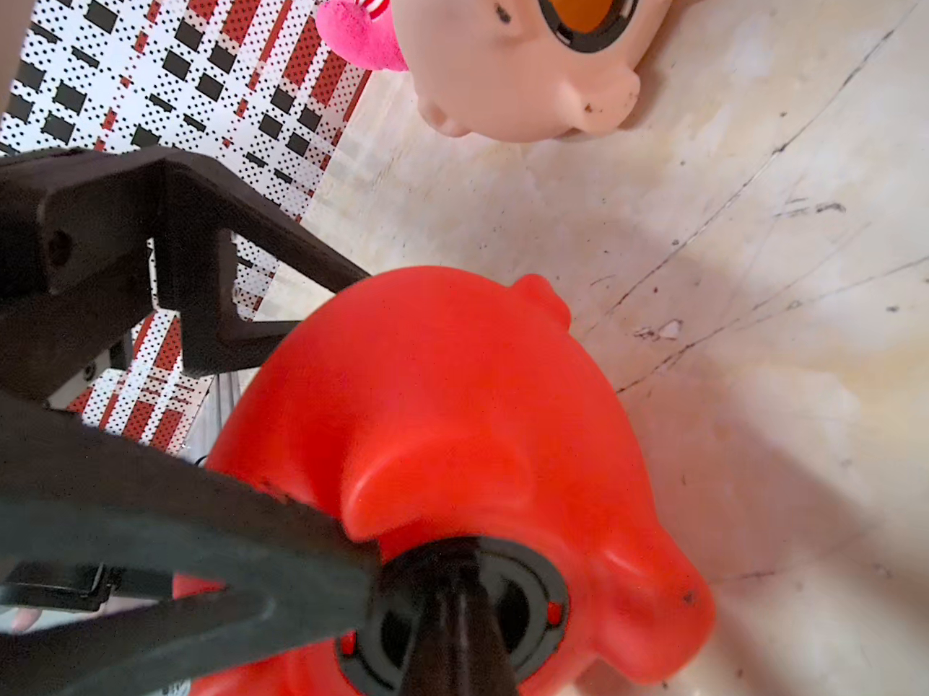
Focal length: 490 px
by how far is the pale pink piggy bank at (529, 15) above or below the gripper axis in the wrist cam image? 108 mm up.
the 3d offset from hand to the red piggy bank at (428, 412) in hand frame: 4 mm left, 45 mm up, 4 mm forward.
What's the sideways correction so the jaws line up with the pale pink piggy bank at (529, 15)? 23 mm right.
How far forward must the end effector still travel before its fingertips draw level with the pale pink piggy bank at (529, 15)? Approximately 115 mm.
